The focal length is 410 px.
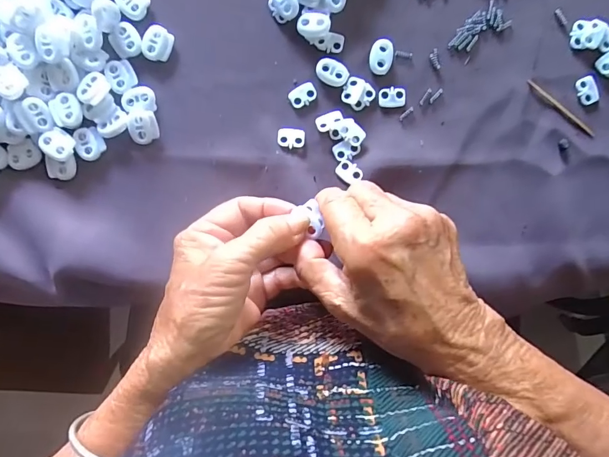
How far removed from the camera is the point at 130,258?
28.7 centimetres

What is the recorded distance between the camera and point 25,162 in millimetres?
279

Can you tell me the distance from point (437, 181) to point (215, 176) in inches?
6.18

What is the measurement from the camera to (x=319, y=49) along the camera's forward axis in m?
0.278

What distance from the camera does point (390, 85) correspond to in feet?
0.923

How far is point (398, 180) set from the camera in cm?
28.5

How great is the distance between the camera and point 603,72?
279 mm

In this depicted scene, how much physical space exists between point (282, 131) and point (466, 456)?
0.214 m

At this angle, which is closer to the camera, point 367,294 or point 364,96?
point 367,294

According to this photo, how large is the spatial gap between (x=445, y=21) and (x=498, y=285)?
0.189 metres

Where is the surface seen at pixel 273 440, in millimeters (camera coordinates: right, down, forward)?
(-14, 93, 180)

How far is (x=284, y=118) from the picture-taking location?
11.14 inches

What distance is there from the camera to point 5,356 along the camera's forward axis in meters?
0.572

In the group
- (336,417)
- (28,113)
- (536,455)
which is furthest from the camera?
(28,113)

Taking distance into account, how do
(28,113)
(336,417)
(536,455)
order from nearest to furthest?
(536,455)
(336,417)
(28,113)

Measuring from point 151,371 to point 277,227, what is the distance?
0.327ft

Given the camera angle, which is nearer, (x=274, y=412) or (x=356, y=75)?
(x=274, y=412)

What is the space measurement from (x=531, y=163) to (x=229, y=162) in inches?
8.37

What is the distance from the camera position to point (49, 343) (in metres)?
0.620

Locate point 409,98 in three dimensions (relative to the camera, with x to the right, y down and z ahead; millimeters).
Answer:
(72, -90, 282)

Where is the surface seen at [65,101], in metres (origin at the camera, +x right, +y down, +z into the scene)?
(-0.158, -0.084, 0.269)

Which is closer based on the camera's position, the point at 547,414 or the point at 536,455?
the point at 536,455

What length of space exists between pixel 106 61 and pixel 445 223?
24.2cm
